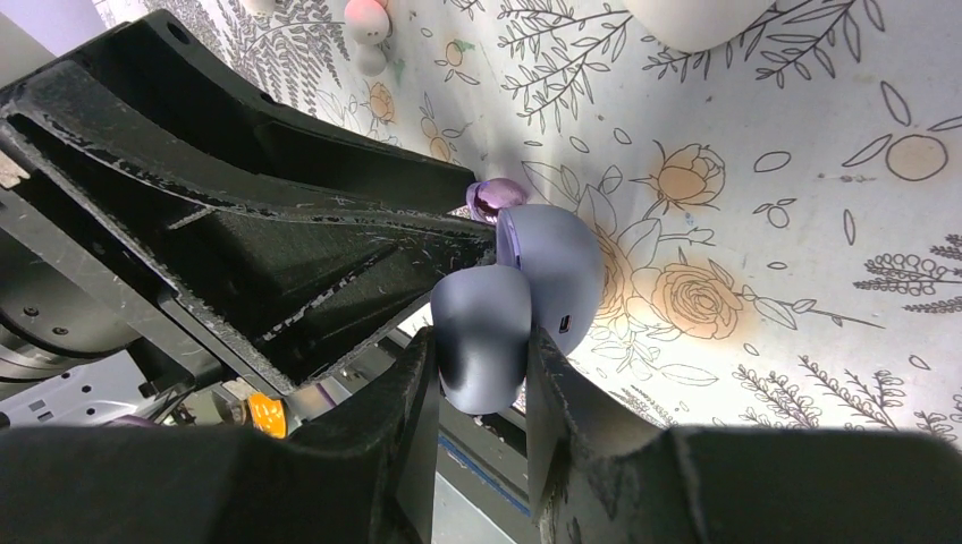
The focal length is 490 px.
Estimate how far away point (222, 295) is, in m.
0.134
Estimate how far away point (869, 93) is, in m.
0.094
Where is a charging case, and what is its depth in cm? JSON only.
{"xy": [549, 248], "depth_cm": 13.0}
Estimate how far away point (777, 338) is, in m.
0.134
